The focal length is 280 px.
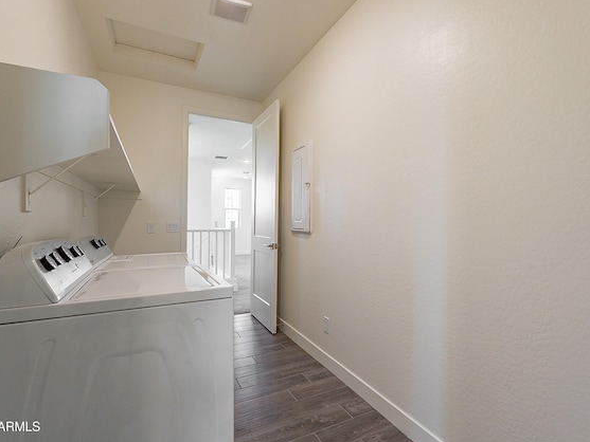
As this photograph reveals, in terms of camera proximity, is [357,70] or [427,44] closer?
[427,44]

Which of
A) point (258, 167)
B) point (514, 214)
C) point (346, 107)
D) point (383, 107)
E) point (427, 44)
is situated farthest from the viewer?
point (258, 167)

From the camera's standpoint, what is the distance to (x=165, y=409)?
0.89 m

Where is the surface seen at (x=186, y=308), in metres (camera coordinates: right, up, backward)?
(-0.35, -0.29, -0.94)

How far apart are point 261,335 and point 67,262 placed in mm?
2014

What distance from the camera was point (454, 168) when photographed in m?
1.22

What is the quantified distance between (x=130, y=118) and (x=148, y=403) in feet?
9.08

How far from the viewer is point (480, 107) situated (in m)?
1.13

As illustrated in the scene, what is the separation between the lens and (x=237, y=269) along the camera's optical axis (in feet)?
22.6

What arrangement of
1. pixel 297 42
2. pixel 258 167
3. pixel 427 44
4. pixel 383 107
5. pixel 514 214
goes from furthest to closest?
pixel 258 167
pixel 297 42
pixel 383 107
pixel 427 44
pixel 514 214

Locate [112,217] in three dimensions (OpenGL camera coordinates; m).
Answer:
(-1.77, 0.04, -2.80)

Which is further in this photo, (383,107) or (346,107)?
(346,107)

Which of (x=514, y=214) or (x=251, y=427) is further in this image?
(x=251, y=427)

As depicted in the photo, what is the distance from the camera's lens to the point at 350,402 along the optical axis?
1722 millimetres

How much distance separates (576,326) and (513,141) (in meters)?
0.65

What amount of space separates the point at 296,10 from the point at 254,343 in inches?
105

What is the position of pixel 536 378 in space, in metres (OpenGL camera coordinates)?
(0.83, -0.54, -0.94)

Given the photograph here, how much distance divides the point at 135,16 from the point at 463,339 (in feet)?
9.18

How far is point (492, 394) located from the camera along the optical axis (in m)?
1.07

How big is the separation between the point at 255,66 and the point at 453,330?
2.60 metres

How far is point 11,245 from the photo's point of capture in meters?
1.12

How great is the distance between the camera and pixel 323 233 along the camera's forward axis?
7.19 feet

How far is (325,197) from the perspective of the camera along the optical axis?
2.16 m
